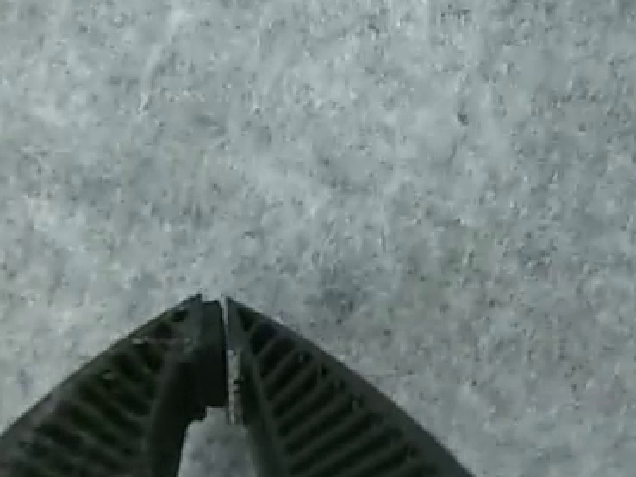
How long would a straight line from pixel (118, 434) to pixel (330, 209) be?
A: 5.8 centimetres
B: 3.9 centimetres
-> A
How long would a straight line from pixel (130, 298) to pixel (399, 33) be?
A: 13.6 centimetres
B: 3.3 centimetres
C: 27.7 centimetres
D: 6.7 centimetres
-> D
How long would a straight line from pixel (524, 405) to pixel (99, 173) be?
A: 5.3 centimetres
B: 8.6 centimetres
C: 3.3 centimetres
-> B
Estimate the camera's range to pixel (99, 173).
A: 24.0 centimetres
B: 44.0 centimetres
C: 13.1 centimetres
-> C
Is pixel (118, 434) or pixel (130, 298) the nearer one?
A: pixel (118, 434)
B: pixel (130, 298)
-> A
